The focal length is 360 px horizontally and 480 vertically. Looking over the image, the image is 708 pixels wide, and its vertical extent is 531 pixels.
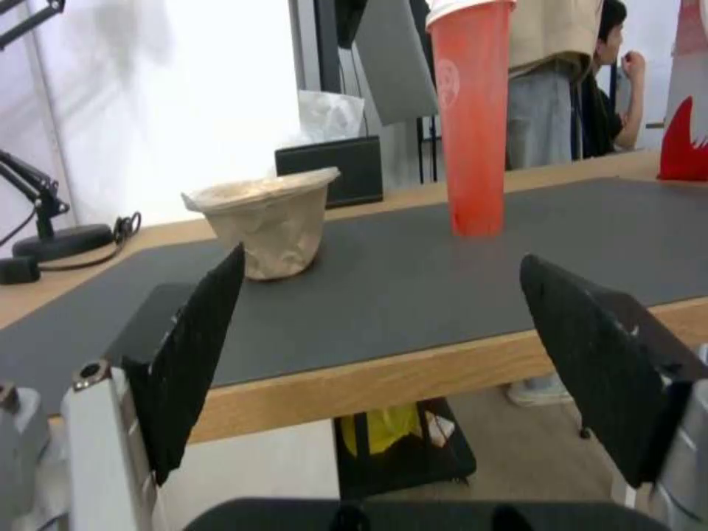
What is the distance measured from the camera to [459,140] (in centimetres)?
36.7

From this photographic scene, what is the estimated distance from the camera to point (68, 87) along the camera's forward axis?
2.512 ft

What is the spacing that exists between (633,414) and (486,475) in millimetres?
1324

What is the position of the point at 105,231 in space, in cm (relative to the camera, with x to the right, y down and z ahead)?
(-45.8, -4.9, 65.9)

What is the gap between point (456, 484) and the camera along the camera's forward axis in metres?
1.21

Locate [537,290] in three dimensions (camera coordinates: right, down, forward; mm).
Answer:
(59, 6, 113)

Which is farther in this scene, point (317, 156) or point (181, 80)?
point (181, 80)

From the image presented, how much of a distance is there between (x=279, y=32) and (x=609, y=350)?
828mm

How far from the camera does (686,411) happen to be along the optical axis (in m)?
0.07

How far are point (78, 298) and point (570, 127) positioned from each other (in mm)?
1362

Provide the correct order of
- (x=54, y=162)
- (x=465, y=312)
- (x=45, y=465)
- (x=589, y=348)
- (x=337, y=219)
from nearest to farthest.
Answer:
1. (x=45, y=465)
2. (x=589, y=348)
3. (x=465, y=312)
4. (x=337, y=219)
5. (x=54, y=162)

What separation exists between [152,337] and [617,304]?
11.3 cm

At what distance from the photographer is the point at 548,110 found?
1.16m

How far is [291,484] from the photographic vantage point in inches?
40.00

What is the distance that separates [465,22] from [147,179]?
746 millimetres

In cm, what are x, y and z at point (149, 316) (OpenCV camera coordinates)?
(-5.1, 0.9, 8.9)

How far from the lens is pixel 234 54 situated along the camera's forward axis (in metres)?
0.78

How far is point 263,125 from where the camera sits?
806 mm

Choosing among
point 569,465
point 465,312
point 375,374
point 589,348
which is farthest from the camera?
point 569,465

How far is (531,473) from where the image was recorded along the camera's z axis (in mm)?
1216

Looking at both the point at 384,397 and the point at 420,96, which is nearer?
the point at 384,397

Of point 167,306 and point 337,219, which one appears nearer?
point 167,306

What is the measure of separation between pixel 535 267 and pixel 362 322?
0.15 meters
